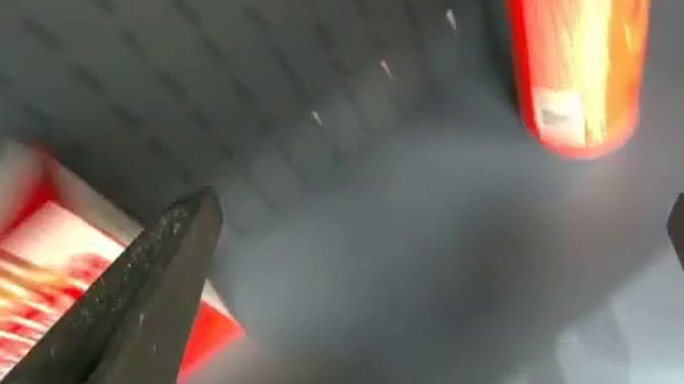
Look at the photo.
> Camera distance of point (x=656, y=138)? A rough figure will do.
About 0.31 meters
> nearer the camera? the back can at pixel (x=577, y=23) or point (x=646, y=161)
The back can at pixel (x=577, y=23)
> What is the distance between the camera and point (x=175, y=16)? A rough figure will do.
About 0.26 meters
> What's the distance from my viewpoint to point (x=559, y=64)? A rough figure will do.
About 0.27 meters
